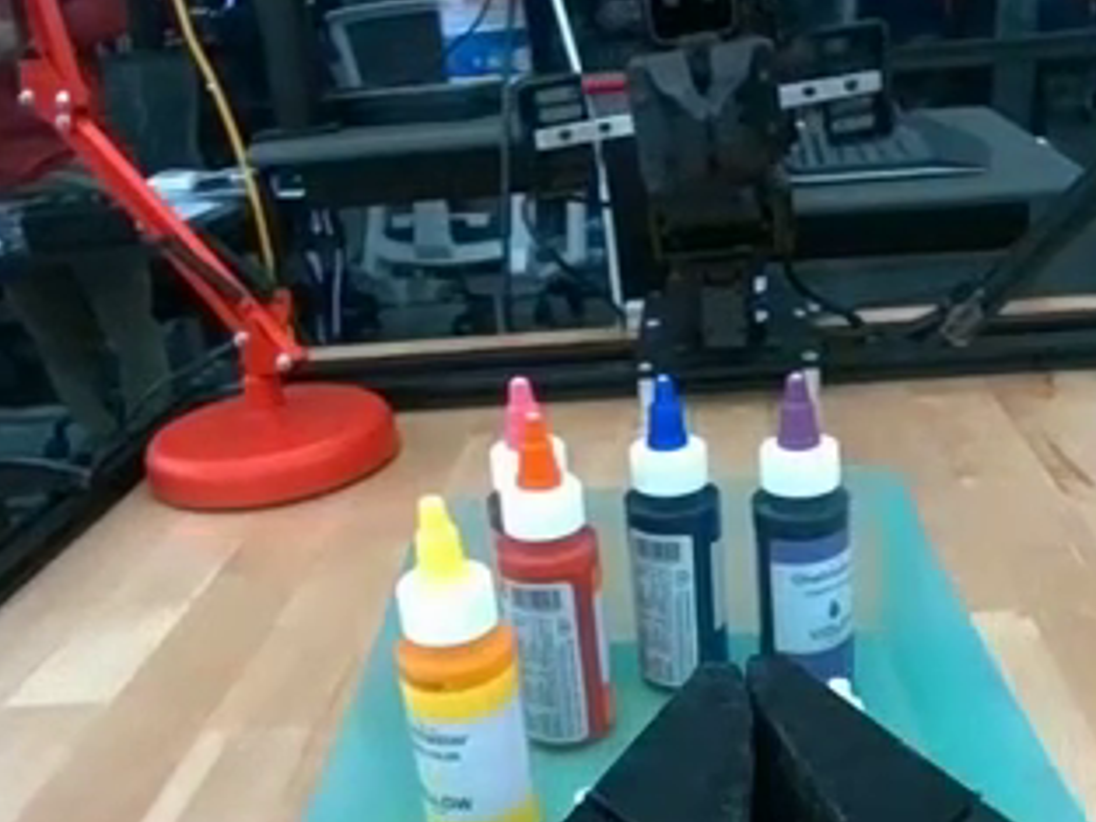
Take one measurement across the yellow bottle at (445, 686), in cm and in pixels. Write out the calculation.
True span ≈ 3.4 cm
Edges: (400, 693), (515, 677)
Span in the image = √((515 - 400)² + (693 - 677)²) = 116 px
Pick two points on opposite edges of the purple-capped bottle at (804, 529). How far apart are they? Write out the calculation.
True span ≈ 3.4 cm
Edges: (754, 529), (852, 529)
Span in the image = 852 - 754 = 98 px
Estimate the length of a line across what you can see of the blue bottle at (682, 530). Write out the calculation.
True span ≈ 3.4 cm
Edges: (629, 533), (720, 529)
Span in the image = √((720 - 629)² + (533 - 529)²) = 91 px
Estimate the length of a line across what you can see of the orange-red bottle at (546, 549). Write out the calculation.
True span ≈ 13.1 cm
Edges: (528, 381), (569, 746)
Span in the image = √((569 - 528)² + (746 - 381)²) = 367 px
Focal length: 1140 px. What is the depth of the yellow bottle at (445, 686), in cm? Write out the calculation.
Distance from the camera = focal length · true span / span in the image = 1140 · 3.4 / 116 = 33.4 cm
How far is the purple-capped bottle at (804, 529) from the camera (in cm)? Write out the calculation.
Distance from the camera = focal length · true span / span in the image = 1140 · 3.4 / 98 = 39.6 cm
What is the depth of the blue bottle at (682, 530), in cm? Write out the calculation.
Distance from the camera = focal length · true span / span in the image = 1140 · 3.4 / 91 = 42.6 cm
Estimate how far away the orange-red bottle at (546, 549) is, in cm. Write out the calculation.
Distance from the camera = focal length · true span / span in the image = 1140 · 13.1 / 367 = 40.7 cm
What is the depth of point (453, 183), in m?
0.985
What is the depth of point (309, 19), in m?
0.996
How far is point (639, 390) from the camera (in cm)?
75.0
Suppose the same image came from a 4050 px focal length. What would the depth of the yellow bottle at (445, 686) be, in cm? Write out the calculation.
Distance from the camera = focal length · true span / span in the image = 4050 · 3.4 / 116 = 118.7 cm
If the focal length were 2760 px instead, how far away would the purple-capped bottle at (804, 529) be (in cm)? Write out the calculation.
Distance from the camera = focal length · true span / span in the image = 2760 · 3.4 / 98 = 95.8 cm
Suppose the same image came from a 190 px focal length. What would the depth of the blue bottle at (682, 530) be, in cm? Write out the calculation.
Distance from the camera = focal length · true span / span in the image = 190 · 3.4 / 91 = 7.1 cm
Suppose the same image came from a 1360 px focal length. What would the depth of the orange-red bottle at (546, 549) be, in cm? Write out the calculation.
Distance from the camera = focal length · true span / span in the image = 1360 · 13.1 / 367 = 48.5 cm
